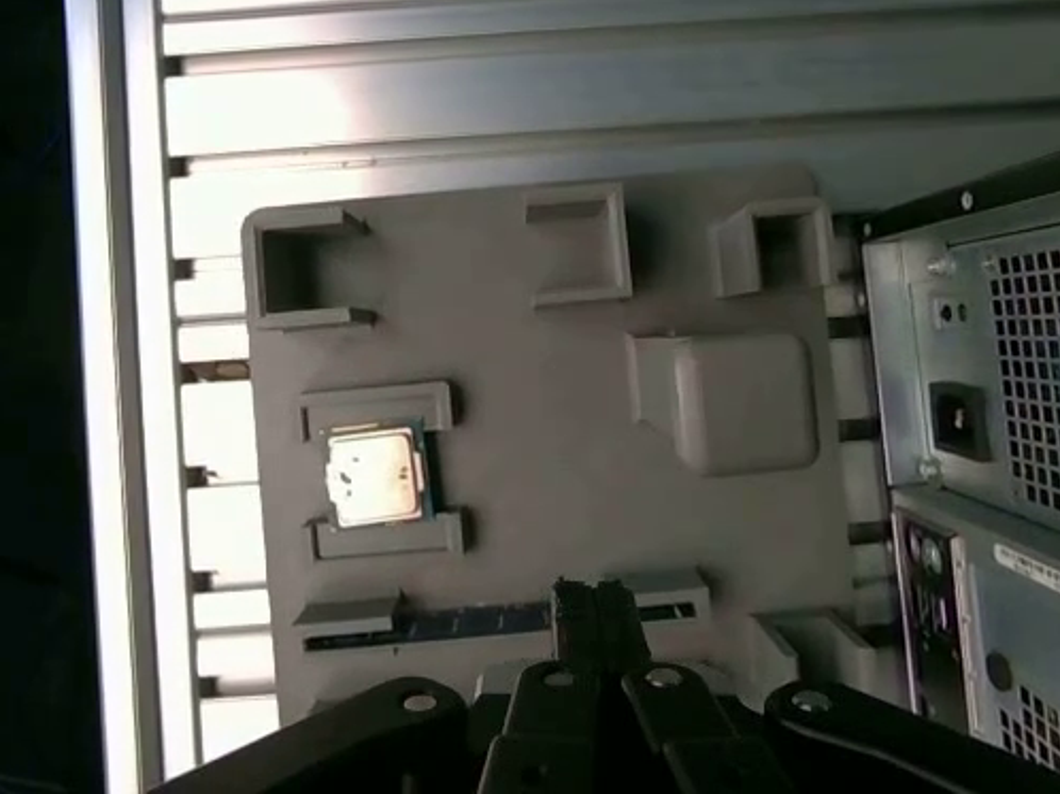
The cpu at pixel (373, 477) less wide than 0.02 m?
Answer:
No
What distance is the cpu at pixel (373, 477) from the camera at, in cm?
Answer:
Maybe 30.0 cm.
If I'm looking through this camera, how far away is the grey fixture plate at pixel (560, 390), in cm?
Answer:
It's about 31.5 cm away.
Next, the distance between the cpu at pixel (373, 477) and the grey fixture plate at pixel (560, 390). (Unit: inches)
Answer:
Looks like 2.9 in.
